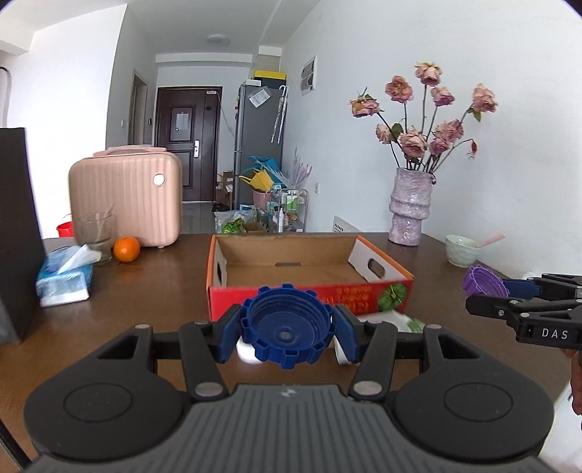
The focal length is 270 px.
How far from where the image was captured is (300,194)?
2311 millimetres

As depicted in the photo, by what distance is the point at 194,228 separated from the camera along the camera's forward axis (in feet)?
11.25

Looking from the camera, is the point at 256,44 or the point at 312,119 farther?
the point at 256,44

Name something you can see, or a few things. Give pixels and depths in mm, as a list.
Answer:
- blue ribbed plastic cap (287, 332): 139 mm
- open red cardboard box (351, 297): 397 mm

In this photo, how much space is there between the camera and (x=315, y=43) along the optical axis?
6.515 ft

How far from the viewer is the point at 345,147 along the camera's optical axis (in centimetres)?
166.0

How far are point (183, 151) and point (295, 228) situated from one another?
3151 mm

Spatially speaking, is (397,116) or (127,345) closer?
(127,345)

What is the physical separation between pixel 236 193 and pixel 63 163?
2.12 meters

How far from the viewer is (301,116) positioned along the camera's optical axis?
2479mm

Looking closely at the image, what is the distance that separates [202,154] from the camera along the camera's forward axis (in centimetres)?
448.5

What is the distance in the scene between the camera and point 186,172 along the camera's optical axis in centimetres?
452.2

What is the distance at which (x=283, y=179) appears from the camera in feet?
8.49

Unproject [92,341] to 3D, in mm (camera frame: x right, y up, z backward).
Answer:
(-277, -138, -289)

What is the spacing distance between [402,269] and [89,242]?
65.5cm

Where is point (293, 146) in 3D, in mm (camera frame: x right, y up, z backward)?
(37, 1018, -2737)

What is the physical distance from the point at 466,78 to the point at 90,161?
3.839 feet

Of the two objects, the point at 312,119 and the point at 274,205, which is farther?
the point at 274,205
